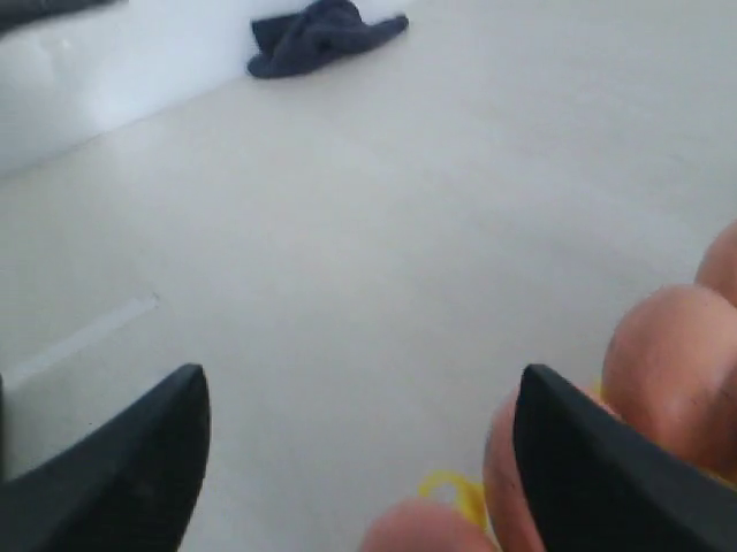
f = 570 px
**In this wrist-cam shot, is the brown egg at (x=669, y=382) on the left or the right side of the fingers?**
For the brown egg at (x=669, y=382), it's right.

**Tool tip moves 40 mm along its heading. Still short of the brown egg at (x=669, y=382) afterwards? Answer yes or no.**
No.

